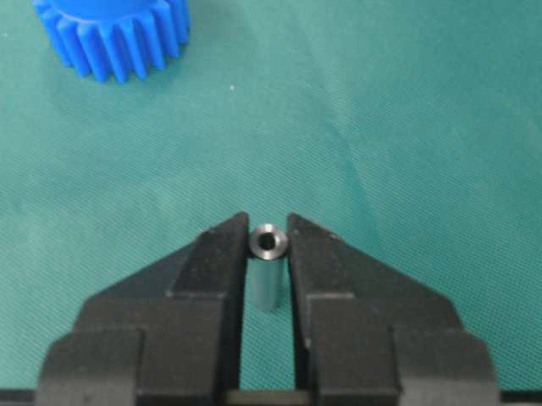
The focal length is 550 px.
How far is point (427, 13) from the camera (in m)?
0.27
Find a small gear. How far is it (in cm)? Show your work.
Location: (119, 37)
Edges: (51, 41), (187, 41)
Apparent size = 187 − 51 = 136 px
True size ≈ 5.9 cm
Distance = focal length × true size ÷ apparent size = 550 × 5.9 ÷ 136 = 23.9 cm
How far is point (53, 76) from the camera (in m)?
0.25
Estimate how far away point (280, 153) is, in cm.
23.0
